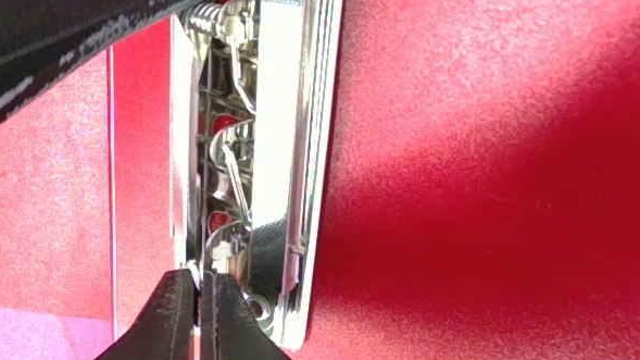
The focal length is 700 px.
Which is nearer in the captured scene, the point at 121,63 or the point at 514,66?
the point at 514,66

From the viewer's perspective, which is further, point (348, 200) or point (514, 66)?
point (348, 200)

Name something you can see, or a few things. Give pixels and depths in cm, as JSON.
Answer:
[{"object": "clip", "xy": [276, 61], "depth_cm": 12.5}]

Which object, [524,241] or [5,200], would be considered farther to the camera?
[5,200]

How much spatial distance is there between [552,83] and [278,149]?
47 millimetres

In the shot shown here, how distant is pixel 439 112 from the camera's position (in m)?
0.12

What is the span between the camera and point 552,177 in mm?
116

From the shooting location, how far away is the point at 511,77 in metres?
0.11

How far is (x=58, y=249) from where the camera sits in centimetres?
18.0

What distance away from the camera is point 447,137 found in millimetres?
122

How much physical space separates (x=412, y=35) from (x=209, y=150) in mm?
45

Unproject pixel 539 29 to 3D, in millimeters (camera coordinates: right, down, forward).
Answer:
(31, -22, 111)

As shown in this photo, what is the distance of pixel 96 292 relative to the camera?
0.586 ft

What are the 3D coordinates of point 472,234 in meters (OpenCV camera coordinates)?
(0.025, 0.009, 0.126)

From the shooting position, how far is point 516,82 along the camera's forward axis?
4.50 inches

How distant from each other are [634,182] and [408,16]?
42mm

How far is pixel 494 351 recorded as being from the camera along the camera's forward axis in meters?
0.13

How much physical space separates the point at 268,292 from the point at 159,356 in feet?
0.16
